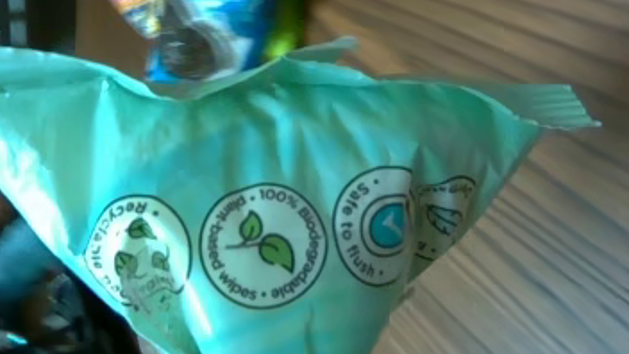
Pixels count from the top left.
- Give me the range from the camera to the spot at pixel (342, 138). (Unit: cm) Tell me briefly.
- Depth: 7.8 cm.
- What's the z-distance of the spot at pixel (492, 40) from the camera? (Unit: cm) Tell me briefly.
- Approximately 18.0 cm.
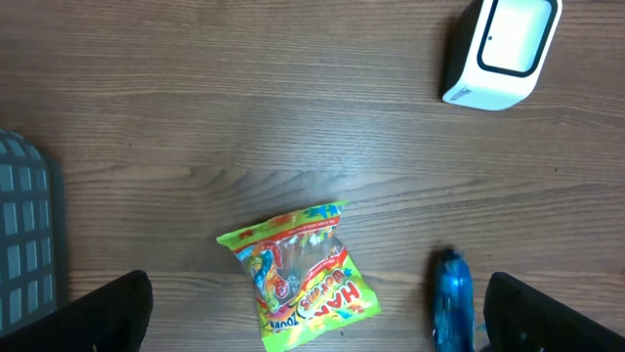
- Give me the range from the camera to the spot at pixel (87, 320). (Unit: cm) Tell me briefly.
- Depth: 6.7 cm.
- What's the z-distance of the spot at pixel (194, 174) from the camera? (Unit: cm) Tell me briefly.
- Approximately 37.5 cm.
